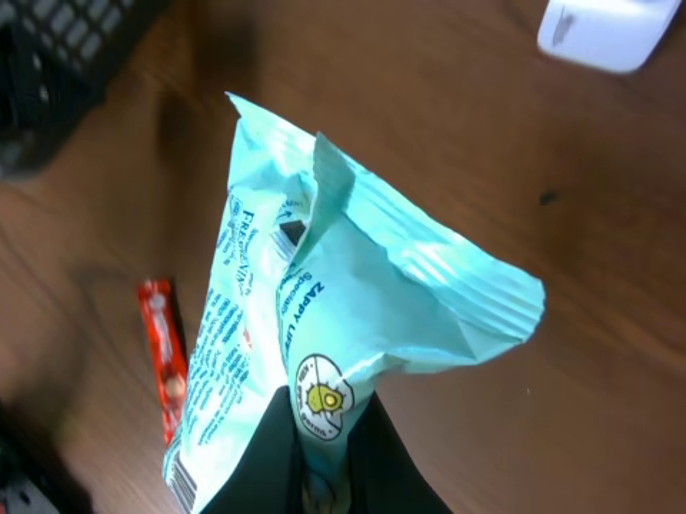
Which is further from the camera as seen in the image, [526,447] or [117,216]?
[117,216]

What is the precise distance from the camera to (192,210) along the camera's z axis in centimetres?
47.0

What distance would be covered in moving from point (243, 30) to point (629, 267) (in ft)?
1.463

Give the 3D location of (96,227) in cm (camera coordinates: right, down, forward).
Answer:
(-26.9, -3.2, 48.9)

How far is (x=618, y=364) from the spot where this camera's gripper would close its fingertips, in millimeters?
355

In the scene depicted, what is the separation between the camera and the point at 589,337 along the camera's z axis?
0.377m

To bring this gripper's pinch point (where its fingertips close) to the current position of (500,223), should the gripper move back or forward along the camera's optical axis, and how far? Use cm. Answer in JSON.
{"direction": "forward", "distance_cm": 31.5}

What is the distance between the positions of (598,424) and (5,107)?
59.4 cm

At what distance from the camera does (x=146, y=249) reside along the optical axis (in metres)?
0.471

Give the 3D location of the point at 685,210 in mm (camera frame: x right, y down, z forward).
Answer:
(274, -37, 384)

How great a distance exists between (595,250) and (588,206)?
3.8 cm

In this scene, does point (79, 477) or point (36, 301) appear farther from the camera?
point (36, 301)

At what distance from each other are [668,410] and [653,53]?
0.300 meters

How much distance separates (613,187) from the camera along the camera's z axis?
39.8cm

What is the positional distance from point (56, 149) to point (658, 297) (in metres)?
0.614

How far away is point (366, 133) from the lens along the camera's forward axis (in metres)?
0.452

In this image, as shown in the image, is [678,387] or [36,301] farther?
[36,301]

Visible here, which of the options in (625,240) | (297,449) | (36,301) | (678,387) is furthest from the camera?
(36,301)

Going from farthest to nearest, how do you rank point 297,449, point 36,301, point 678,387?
1. point 36,301
2. point 678,387
3. point 297,449

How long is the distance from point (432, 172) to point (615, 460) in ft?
0.890

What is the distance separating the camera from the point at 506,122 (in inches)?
16.84

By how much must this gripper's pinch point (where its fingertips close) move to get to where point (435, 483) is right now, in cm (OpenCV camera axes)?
(7.9, 14.8, 28.2)

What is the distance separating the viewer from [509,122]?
427 millimetres

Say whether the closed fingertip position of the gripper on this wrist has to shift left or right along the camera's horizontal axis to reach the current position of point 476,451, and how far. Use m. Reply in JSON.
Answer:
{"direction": "right", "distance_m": 0.111}

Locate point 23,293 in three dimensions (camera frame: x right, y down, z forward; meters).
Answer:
(-0.353, 0.040, 0.490)

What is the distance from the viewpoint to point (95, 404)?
17.58 inches

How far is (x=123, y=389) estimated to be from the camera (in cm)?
44.4
